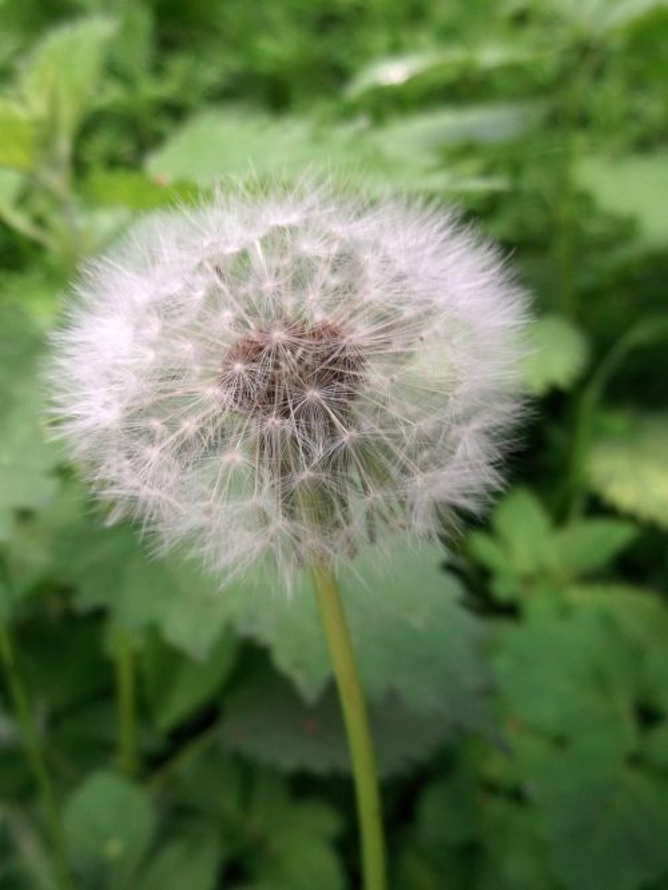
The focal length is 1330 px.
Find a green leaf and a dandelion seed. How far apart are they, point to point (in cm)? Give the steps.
Green leaf: pixel (329, 149), depth ≈ 20.6 cm
Dandelion seed: pixel (290, 372), depth ≈ 14.2 cm
Gap across the image ≈ 3.8 cm
Depth gap = 20.6 - 14.2 = 6.4 cm
Distance = sqrt(gap across the image^2 + depth gap^2) = sqrt(3.8^2 + 6.4^2) = 7.4 cm
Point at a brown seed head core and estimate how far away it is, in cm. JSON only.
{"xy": [291, 370], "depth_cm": 14.2}
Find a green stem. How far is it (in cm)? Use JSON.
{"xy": [126, 702], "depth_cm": 20.4}
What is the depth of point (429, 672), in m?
0.177
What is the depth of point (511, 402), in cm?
15.4
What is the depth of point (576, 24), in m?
0.281
